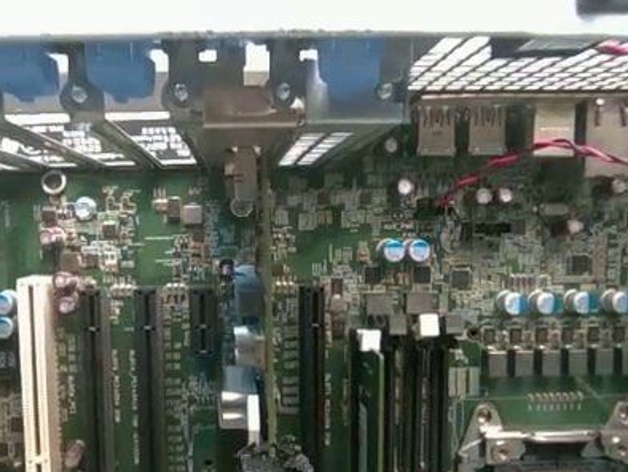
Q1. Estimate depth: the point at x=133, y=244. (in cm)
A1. approx. 23.1 centimeters

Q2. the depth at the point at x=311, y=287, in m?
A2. approx. 0.234 meters

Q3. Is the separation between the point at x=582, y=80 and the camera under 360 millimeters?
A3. yep

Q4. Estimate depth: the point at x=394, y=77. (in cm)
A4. approx. 13.2 centimeters

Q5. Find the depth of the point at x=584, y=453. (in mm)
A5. approx. 251 millimeters

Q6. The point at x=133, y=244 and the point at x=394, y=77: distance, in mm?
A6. approx. 135 millimeters

